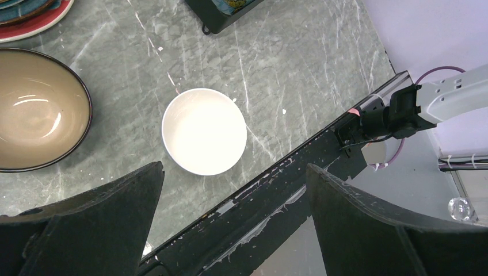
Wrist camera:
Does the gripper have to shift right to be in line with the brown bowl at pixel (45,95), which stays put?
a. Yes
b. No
b
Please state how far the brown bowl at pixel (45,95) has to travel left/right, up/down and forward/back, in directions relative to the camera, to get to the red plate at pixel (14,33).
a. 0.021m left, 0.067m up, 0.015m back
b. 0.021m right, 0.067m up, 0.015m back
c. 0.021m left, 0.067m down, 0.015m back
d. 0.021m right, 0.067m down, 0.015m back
a
